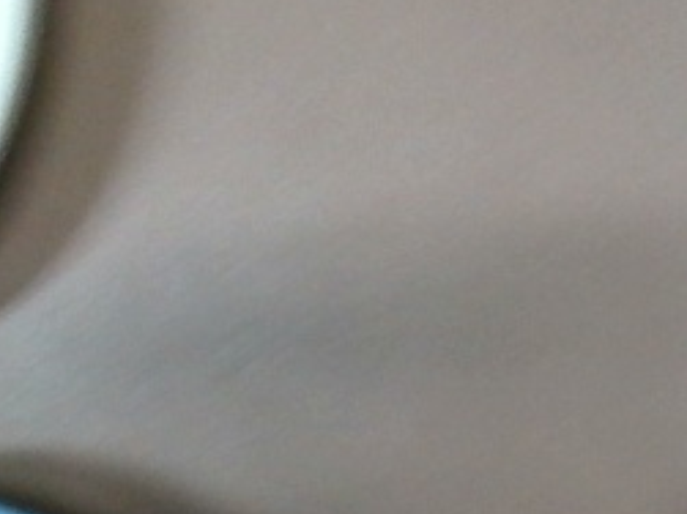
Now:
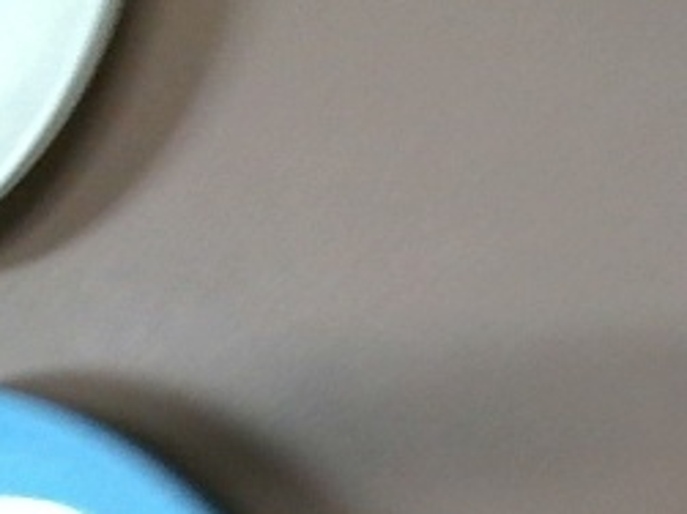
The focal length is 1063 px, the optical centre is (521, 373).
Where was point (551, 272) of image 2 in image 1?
[501, 333]
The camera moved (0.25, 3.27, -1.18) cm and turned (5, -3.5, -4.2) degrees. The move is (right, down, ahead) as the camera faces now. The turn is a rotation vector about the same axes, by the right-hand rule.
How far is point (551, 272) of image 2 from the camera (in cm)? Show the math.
Match in image 1: (501, 333)
Lens distortion: small
With the camera's turn undone = (501, 333) rotated by (-5, 3.5, 4.2) degrees = (566, 427)
Disparity in y = 427 - 272 = 155 px
Pixels from centre = 427 - 373 = 54 px
Depth = (focal length · move down - pixels from centre · move ahead) / disparity = (1063 · 3.27 - 54 · (-1.18)) / 155 = (3476.01 - (-63.72)) / 155 = 3539.73 / 155 = 22.8 cm
